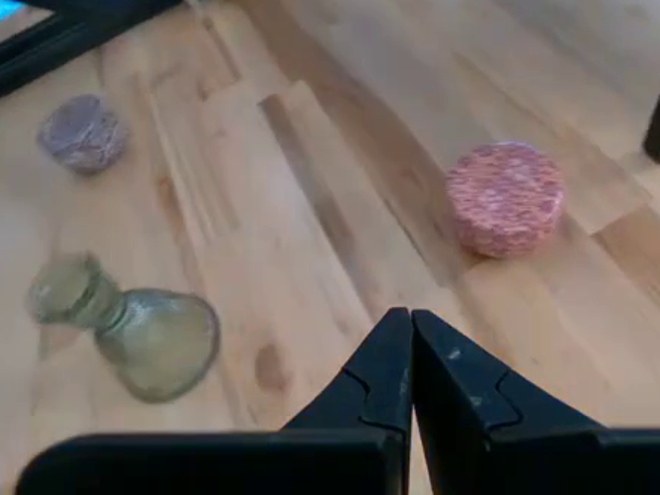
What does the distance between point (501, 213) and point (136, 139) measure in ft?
1.090

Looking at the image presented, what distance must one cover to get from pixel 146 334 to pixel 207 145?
0.185 metres

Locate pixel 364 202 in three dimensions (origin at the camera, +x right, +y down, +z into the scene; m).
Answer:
(0.024, -0.030, 0.326)

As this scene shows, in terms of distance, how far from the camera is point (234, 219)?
0.354 m

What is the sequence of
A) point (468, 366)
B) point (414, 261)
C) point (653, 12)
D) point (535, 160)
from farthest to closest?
1. point (653, 12)
2. point (414, 261)
3. point (535, 160)
4. point (468, 366)

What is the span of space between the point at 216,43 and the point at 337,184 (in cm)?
23.6

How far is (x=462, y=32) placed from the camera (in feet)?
1.255

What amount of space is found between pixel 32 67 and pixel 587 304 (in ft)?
1.921

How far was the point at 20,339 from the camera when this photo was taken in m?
0.361

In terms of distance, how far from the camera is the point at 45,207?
0.430 meters

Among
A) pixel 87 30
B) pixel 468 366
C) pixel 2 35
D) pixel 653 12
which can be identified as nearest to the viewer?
pixel 468 366

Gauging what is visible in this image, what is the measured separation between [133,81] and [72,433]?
1.086 ft

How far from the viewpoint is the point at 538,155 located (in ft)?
0.839

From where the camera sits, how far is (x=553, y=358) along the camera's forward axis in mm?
238

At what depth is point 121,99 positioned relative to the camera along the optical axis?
480 mm

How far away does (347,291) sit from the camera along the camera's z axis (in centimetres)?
29.5

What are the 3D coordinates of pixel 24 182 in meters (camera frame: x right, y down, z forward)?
(-0.273, -0.058, 0.459)

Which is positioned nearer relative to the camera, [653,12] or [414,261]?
[414,261]

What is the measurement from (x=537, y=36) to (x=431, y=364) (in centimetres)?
35.6

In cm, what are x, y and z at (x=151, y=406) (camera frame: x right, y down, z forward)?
(-10.5, 9.4, 29.8)

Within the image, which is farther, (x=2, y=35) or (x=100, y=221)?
(x=2, y=35)

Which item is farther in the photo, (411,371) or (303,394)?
(303,394)

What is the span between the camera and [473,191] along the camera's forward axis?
0.842 ft
